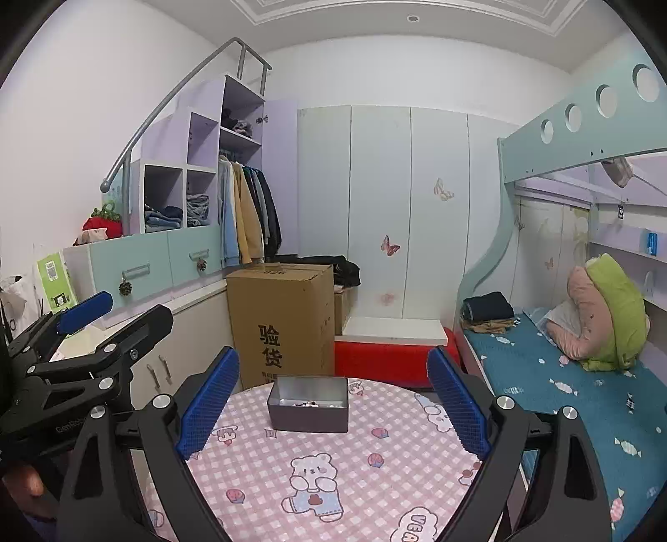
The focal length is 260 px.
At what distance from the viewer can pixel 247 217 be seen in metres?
1.311

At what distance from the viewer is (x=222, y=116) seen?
1.210 meters

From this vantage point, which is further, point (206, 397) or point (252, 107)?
point (252, 107)

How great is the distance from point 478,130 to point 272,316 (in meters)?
1.733

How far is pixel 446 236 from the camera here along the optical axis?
1.561m

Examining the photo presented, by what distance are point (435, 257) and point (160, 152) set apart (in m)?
1.741

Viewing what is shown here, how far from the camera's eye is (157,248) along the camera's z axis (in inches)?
33.28

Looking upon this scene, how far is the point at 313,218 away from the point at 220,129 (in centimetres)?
85.9

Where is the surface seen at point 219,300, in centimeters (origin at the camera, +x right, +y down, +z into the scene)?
(-54.1, 10.0, 112.3)

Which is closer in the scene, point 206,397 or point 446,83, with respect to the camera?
point 206,397

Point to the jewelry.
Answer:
[306, 403]

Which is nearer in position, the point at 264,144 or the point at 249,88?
the point at 249,88

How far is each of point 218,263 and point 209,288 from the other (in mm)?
174

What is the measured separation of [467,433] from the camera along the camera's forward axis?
0.233 feet

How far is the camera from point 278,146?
1568 millimetres

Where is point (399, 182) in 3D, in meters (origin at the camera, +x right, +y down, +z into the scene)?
(0.415, -0.626, 1.548)

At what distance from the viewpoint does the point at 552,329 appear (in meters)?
1.130

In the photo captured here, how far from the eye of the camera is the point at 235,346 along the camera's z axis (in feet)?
4.022
